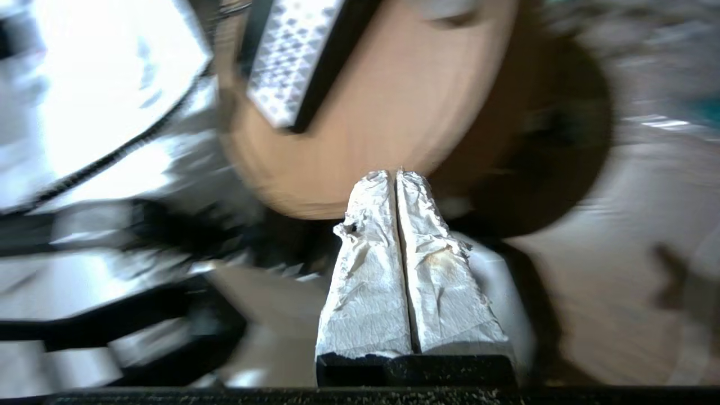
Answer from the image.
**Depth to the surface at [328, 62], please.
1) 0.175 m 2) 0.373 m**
2

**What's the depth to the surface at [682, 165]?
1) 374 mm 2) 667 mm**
2

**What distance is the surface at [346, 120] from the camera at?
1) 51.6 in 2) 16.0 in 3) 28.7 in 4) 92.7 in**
2

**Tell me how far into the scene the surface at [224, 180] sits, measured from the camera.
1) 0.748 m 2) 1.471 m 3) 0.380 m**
1

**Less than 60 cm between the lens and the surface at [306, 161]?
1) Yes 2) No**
1

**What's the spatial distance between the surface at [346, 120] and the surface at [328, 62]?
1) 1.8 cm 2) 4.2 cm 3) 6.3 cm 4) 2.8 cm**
3

